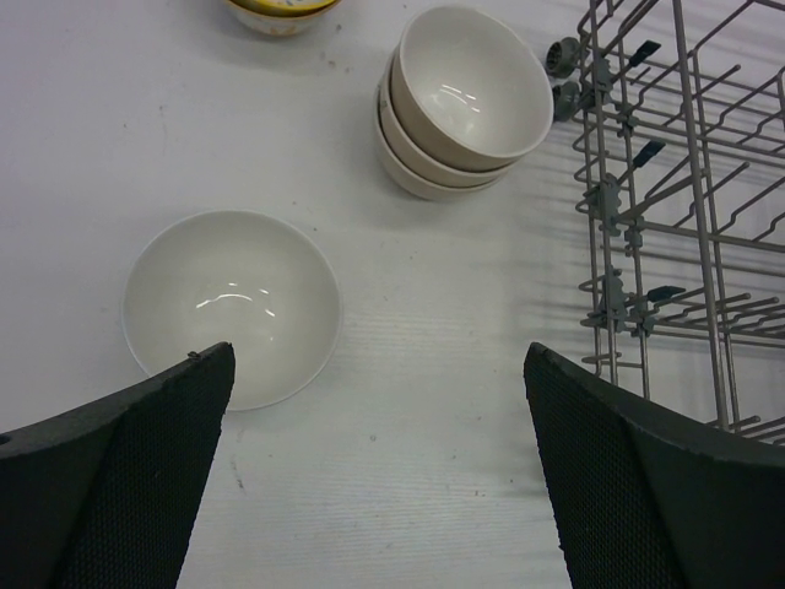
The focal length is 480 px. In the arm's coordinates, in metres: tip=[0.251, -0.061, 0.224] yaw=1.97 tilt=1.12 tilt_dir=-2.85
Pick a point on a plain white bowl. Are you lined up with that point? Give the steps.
Plain white bowl: at (410, 153)
Where the gripper would land if lowered vertically: (316, 407)
Gap right in the image: about 0.047 m
Gap up in the image: about 0.161 m
Image right, in the arm's axes = (cos(yaw), sin(yaw)) = (cos(1.97), sin(1.97)) = (-0.389, 0.921)
Image up, in the arm's axes = (-sin(yaw), cos(yaw)) = (-0.921, -0.389)
Move = gap right * image right + gap up * image up = 0.047 * (-0.389, 0.921) + 0.161 * (-0.921, -0.389) = (-0.167, -0.019) m
Goal = tip + move = (0.251, -0.061) + (-0.167, -0.019) = (0.084, -0.080) m
Distance to move = sqrt((-0.167)^2 + (-0.019)^2) = 0.168 m
Lined up (within 0.02 m)? 0.168 >= 0.02, so no
